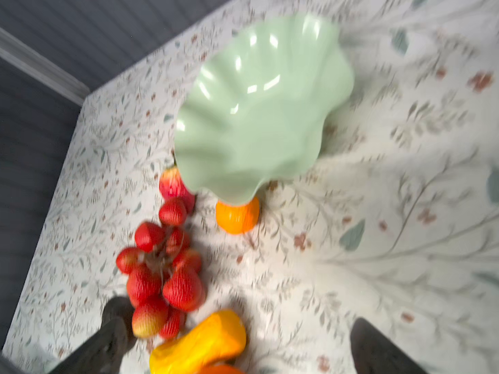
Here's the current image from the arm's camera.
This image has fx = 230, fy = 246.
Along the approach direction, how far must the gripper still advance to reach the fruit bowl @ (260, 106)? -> In the gripper's forward direction, the gap from the tips to the fruit bowl @ (260, 106) measures 28.8 centimeters.
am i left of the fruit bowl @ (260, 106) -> Yes.
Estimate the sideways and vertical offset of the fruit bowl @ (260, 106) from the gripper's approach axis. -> In gripper coordinates, pointing the fingers straight at the fruit bowl @ (260, 106) calls for a shift of 3.4 centimeters to the right and 5.1 centimeters up.
